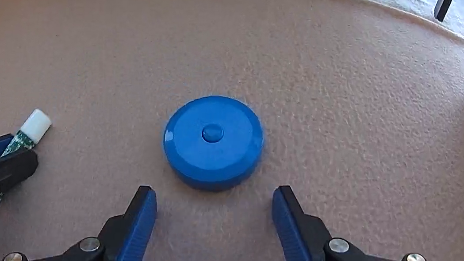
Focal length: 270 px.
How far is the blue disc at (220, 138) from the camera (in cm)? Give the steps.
Physical span ≈ 4.8 cm
Edges: (174, 169), (255, 115)
Span in the image = √((255 − 174)² + (169 − 115)²) = 97 px
Distance = focal length × physical span ÷ span in the image = 270 × 4.8 ÷ 97 = 13.4 cm
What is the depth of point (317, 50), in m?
0.180
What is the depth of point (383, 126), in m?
0.140
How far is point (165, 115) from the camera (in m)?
0.158
